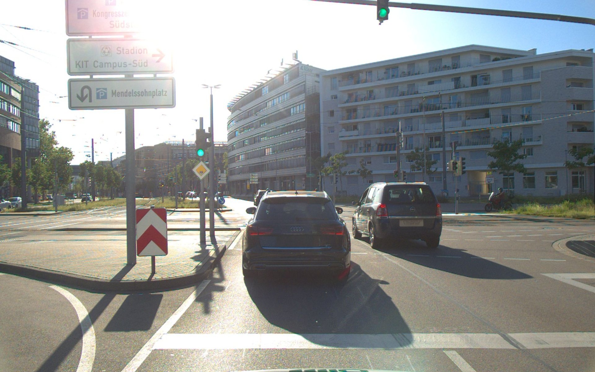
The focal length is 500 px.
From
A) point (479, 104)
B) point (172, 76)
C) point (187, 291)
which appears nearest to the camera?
point (187, 291)

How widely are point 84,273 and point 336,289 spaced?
4547 mm

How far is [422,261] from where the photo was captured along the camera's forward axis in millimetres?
10265

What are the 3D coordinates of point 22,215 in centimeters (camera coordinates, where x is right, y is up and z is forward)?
(-2243, -245, 4006)

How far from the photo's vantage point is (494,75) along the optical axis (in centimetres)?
7373

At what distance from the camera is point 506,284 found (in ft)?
25.7

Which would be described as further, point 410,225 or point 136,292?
point 410,225

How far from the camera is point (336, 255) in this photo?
7.45 m

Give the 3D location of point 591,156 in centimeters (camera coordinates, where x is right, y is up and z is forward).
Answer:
(3264, 286, 5641)

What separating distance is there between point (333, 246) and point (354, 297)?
0.88 meters

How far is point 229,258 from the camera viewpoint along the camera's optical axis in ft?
36.2

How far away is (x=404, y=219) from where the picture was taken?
11.7m

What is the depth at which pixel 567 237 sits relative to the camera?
569 inches

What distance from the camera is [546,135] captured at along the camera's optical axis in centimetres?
6863

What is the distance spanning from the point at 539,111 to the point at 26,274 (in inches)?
2813

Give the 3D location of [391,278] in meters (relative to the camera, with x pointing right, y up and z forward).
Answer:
(1.51, -1.53, 8.43)

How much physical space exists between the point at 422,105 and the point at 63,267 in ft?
241

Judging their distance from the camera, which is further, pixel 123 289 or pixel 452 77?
pixel 452 77

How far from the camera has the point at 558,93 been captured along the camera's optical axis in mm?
67724

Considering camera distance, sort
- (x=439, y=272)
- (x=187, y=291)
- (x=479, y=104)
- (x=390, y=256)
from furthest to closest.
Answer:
1. (x=479, y=104)
2. (x=390, y=256)
3. (x=439, y=272)
4. (x=187, y=291)

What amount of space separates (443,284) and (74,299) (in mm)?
5563

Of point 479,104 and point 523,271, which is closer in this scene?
point 523,271

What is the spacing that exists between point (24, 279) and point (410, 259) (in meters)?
7.57
